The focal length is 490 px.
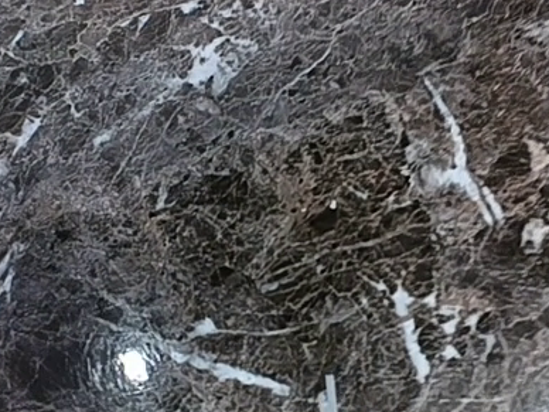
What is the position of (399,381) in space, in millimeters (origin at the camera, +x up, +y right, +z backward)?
(-69, 49, -179)

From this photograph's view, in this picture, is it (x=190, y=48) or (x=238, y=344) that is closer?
(x=238, y=344)

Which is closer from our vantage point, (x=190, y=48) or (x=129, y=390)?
(x=129, y=390)

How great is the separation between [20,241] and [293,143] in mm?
128

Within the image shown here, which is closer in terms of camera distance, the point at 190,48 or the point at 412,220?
the point at 412,220

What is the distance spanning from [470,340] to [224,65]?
0.157 metres

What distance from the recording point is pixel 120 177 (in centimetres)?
20.1

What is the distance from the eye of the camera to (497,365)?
0.177m

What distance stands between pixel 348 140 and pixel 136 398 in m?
0.137

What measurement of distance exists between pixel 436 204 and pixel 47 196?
16.8cm

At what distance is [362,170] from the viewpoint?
0.196 m

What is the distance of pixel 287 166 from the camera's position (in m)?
0.198

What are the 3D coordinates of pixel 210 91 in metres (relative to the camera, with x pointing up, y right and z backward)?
(0.050, -0.028, -0.207)

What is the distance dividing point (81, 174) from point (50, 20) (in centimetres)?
8.9

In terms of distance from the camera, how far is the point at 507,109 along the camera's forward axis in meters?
0.199

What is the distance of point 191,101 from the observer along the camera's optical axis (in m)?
0.206

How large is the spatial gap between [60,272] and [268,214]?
93 mm

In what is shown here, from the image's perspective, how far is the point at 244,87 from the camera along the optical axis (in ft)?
0.677

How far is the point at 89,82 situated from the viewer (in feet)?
0.694

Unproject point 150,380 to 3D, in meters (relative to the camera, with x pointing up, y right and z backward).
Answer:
(-0.069, -0.051, -0.184)

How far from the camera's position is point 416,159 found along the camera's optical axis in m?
0.196
